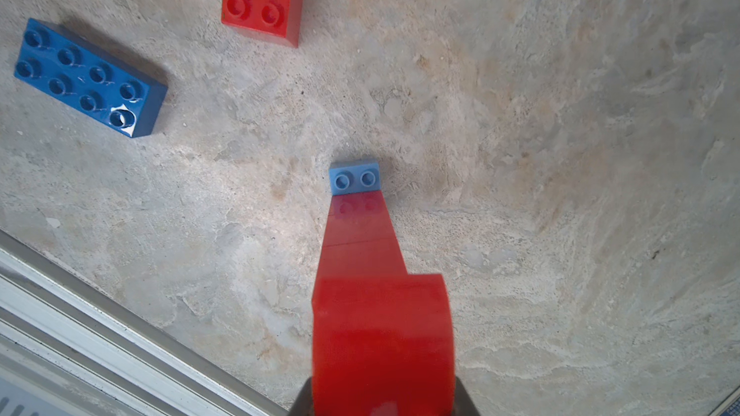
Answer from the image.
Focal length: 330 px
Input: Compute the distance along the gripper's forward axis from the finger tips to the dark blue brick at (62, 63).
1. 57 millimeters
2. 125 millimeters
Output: 2. 125 millimeters
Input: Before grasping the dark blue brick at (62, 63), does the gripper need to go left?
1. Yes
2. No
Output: 1. Yes
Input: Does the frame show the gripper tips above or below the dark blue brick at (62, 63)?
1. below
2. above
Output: 1. below
